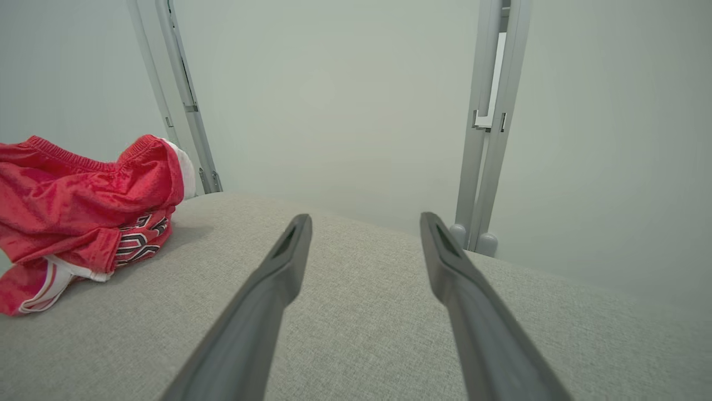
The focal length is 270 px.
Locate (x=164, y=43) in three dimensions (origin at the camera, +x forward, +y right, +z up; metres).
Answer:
(0.914, -0.657, 0.534)

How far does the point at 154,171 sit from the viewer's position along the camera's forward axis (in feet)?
1.17

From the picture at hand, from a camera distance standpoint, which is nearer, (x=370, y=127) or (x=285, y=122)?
(x=370, y=127)

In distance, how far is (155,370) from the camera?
22.1cm

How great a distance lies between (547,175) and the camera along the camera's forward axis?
0.51m

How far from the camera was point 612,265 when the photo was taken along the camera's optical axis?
0.50m

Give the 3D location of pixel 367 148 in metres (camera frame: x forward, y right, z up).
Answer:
(0.708, 0.029, 0.133)

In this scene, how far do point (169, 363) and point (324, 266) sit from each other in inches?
6.59

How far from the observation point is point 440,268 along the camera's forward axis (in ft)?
0.28

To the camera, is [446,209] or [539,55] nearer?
[539,55]

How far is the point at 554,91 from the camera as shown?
0.46m

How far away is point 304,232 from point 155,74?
44.46 inches

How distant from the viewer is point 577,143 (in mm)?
465

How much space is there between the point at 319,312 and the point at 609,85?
0.54 metres

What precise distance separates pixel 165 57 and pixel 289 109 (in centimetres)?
53.0

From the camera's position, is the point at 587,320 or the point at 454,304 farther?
the point at 587,320

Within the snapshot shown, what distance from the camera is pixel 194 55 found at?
3.082ft
